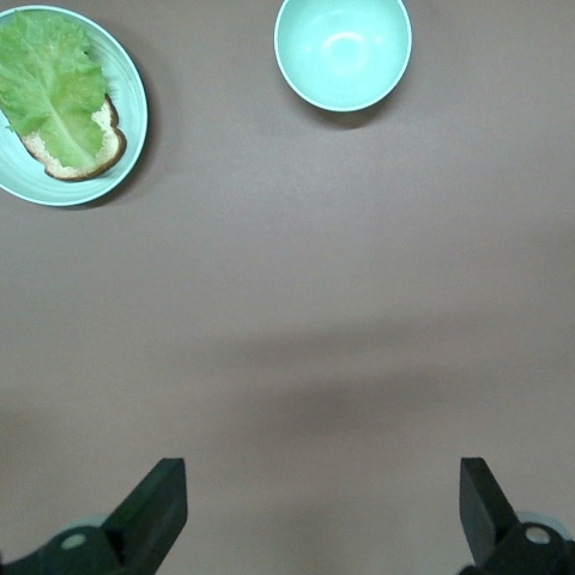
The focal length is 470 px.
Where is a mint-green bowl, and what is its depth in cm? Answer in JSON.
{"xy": [342, 52], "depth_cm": 48.7}
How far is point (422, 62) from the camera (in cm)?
49.5
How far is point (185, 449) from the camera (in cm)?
55.8
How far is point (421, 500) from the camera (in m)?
0.576
